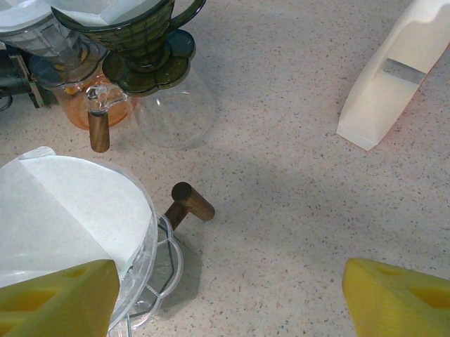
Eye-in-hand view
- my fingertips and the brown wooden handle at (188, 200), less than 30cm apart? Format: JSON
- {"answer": true}
